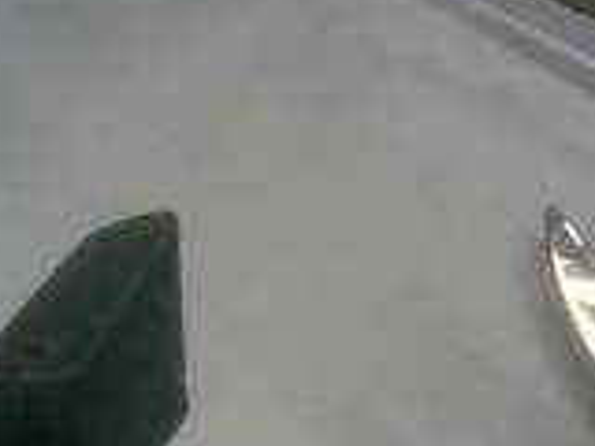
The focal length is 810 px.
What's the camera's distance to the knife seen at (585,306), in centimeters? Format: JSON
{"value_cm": 18.3}

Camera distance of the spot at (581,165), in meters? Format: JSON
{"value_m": 0.207}

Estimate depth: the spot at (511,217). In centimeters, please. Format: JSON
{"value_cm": 20.2}

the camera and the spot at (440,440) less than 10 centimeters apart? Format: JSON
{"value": false}

